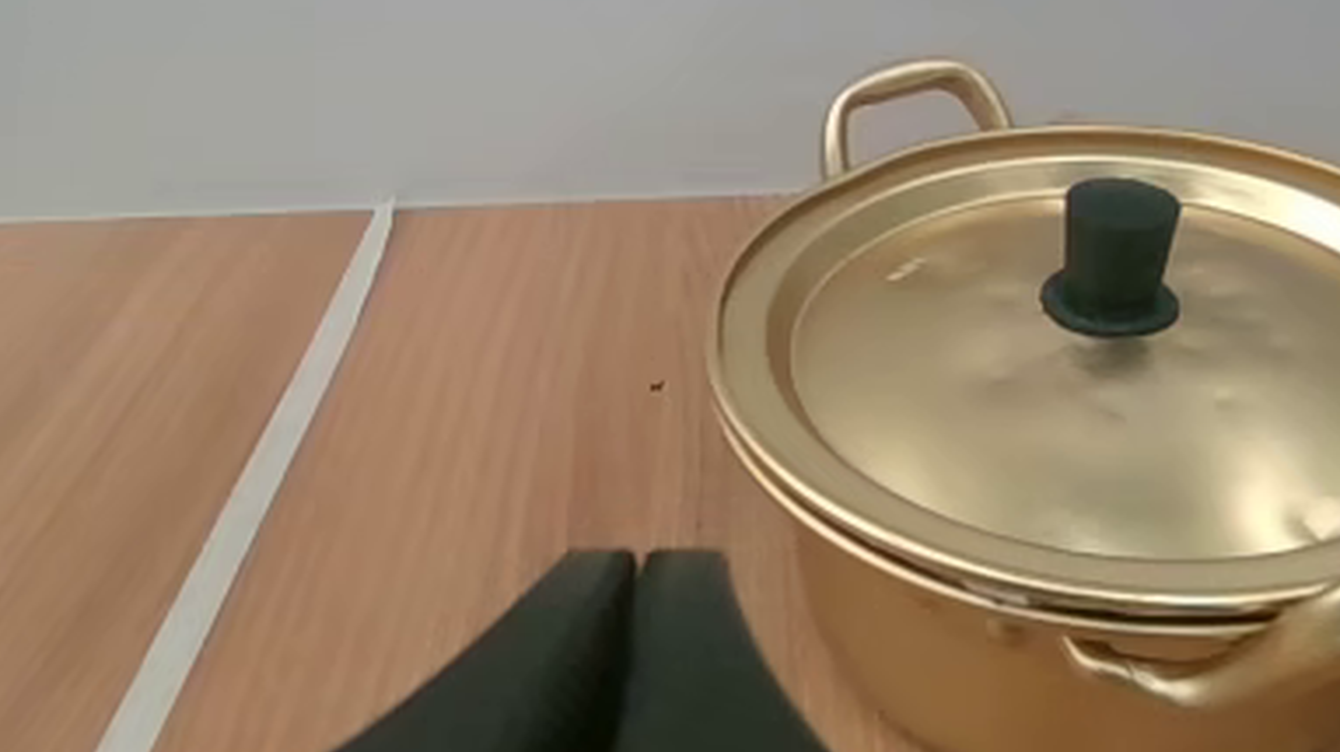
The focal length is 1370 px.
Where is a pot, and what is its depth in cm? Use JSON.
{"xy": [1149, 431], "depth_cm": 24.9}
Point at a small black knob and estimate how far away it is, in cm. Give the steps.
Pixel: (1107, 292)
Edge pixels: (1110, 180), (1110, 334)
Apparent size = 334 − 180 = 154 px
True size ≈ 3.1 cm
Depth = focal length × true size ÷ apparent size = 1370 × 3.1 ÷ 154 = 27.6 cm
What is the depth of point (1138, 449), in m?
0.246
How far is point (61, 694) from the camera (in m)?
0.305
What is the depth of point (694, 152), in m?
0.490
